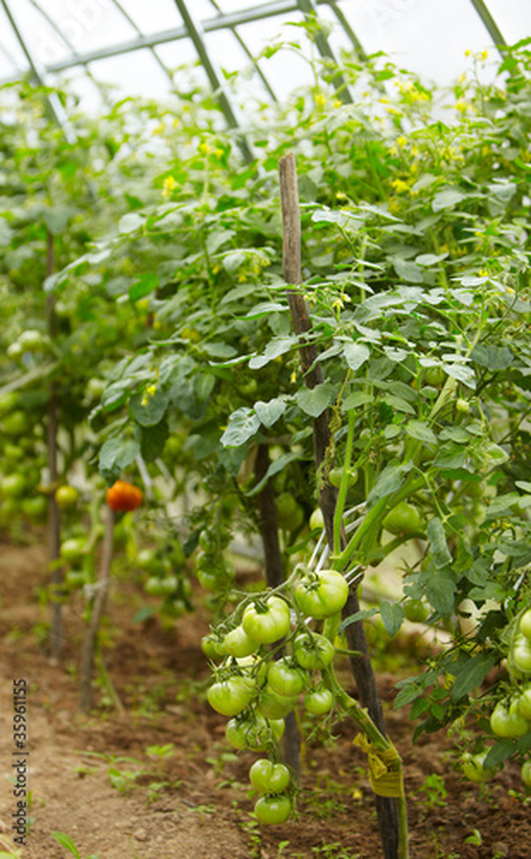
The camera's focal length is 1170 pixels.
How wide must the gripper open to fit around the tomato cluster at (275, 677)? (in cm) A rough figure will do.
~15 cm.
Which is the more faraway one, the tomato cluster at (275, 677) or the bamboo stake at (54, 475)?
The bamboo stake.
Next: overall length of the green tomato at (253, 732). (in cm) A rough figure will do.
~7 cm.
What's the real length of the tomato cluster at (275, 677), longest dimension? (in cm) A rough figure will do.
~29 cm.
